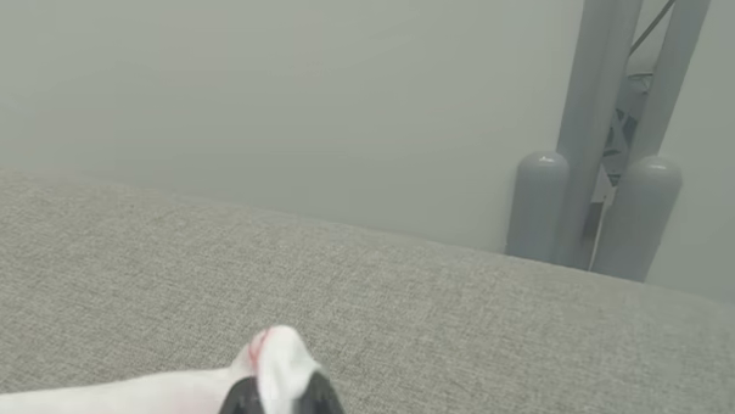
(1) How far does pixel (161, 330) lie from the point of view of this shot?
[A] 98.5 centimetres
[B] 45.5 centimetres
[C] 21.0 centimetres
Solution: C
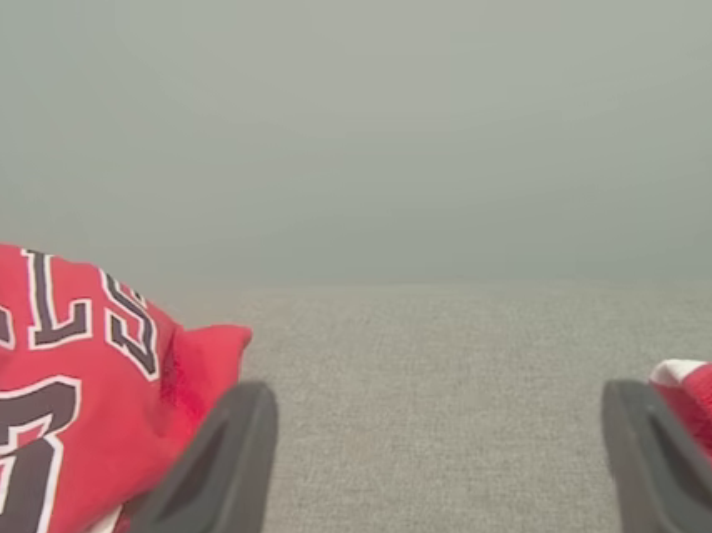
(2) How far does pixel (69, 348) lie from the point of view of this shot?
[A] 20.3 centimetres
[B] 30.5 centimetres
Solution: B
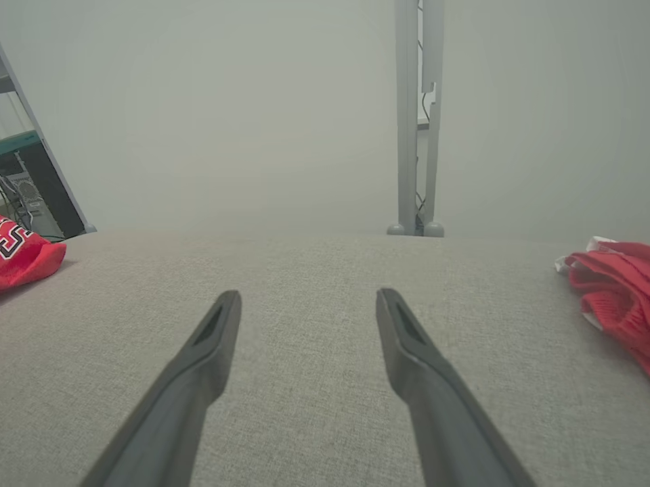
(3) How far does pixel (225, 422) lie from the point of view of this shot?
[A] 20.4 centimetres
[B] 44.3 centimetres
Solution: A
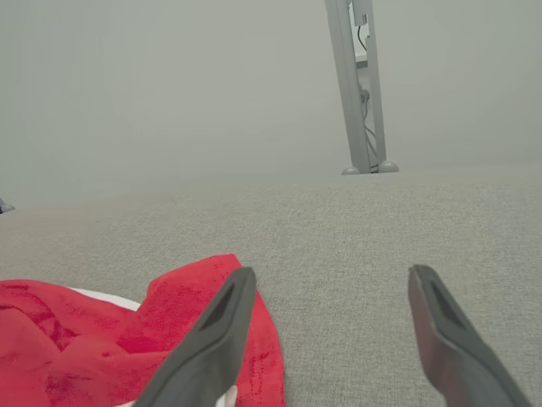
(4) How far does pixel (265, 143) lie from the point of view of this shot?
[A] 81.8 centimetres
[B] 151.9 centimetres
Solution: A
